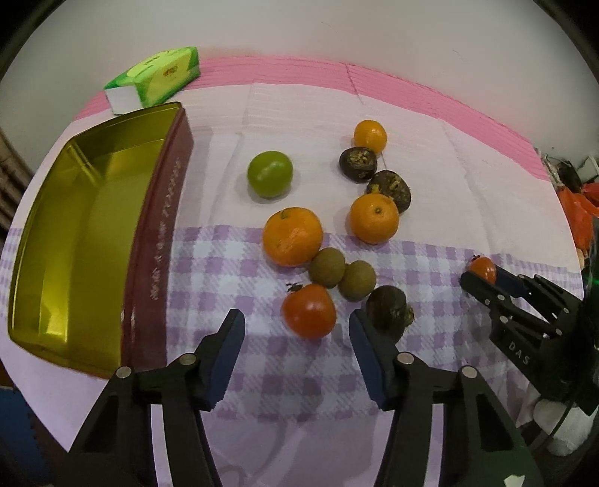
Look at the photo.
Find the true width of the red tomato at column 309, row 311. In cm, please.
3.1 centimeters.
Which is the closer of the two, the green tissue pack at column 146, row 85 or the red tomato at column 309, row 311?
The red tomato.
